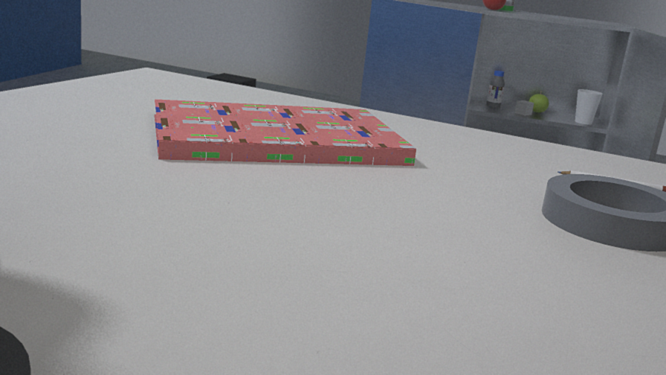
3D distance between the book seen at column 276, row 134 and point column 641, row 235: 328 millimetres
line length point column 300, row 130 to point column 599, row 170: 315 millimetres
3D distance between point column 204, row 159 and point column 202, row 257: 202 millimetres
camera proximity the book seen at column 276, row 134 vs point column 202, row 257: point column 202, row 257
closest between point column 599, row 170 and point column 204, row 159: point column 204, row 159
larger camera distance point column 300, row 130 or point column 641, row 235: point column 300, row 130
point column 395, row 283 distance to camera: 421 millimetres
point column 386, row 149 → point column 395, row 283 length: 255 millimetres
